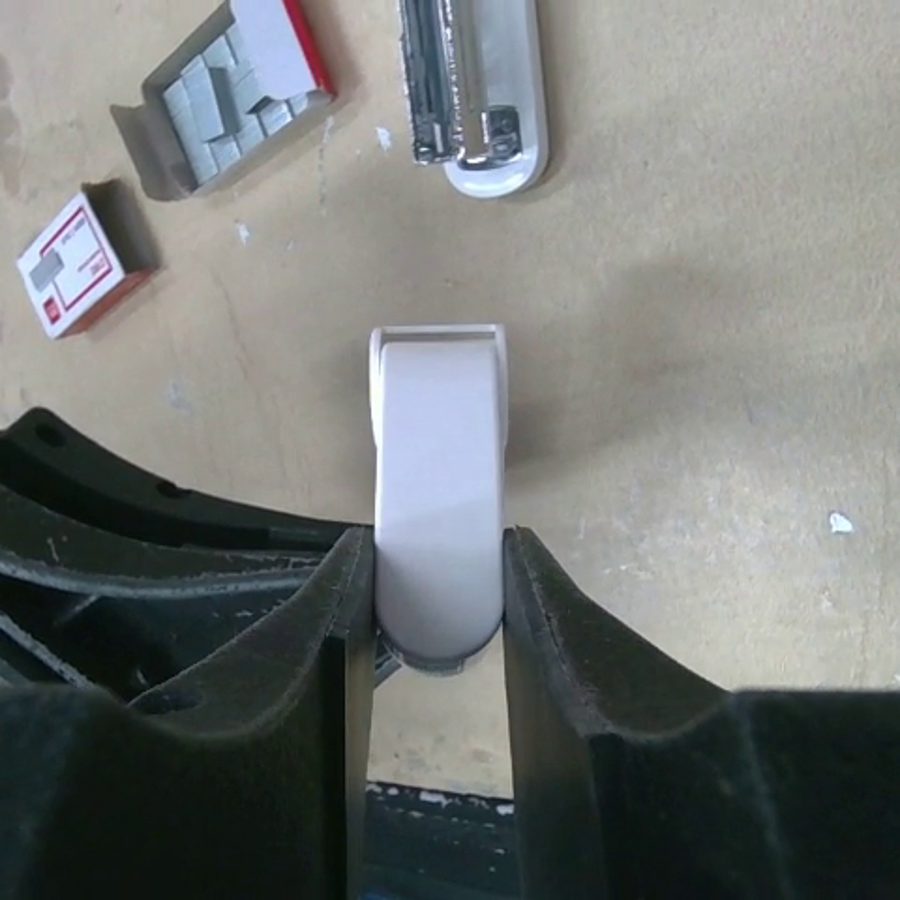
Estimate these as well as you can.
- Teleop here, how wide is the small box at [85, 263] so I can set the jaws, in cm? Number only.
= 4.0
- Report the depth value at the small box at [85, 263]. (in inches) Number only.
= 12.4
